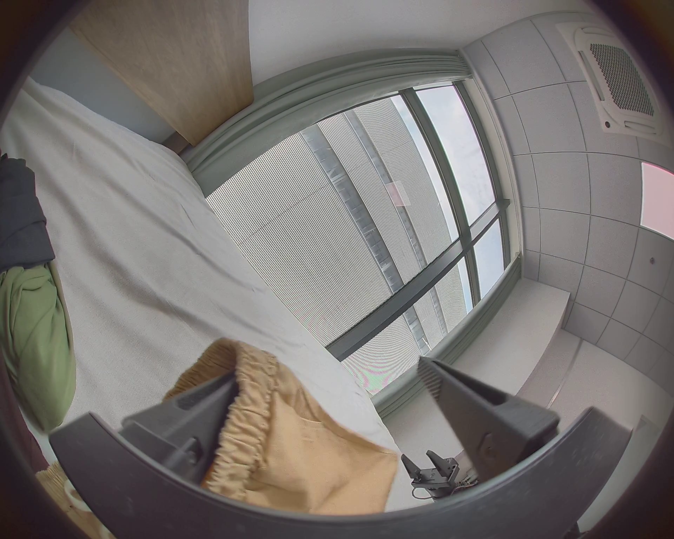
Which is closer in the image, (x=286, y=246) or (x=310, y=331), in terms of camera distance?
(x=286, y=246)

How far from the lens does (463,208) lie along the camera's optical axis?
1.424m

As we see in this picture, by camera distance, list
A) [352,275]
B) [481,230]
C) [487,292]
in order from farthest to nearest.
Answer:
[487,292] > [481,230] > [352,275]

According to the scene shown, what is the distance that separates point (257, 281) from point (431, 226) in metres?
1.365

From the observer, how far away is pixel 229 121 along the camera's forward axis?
2.110 feet

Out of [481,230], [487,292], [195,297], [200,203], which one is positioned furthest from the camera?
[487,292]

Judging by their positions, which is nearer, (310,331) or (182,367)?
(182,367)

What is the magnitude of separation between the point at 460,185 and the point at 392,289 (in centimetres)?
117.1

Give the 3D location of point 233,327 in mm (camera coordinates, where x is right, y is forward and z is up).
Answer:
(-248, 392, -137)

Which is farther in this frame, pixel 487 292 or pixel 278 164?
pixel 487 292

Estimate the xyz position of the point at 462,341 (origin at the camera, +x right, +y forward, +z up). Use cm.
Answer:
(132.7, 161.1, -74.8)

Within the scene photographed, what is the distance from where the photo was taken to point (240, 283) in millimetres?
601

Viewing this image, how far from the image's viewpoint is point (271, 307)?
756mm

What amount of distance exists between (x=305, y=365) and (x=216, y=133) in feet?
3.703

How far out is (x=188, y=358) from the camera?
0.214m

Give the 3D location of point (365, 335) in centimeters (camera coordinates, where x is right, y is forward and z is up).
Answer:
(21.1, 128.9, -48.0)

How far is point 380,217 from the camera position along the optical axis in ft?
3.934

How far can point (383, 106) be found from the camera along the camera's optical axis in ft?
3.307

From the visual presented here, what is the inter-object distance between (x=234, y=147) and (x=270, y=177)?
0.833 feet

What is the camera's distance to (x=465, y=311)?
5.638 feet

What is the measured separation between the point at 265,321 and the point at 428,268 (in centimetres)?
136.4

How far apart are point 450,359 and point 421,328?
61.2 cm

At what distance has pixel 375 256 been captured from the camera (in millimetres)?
1263
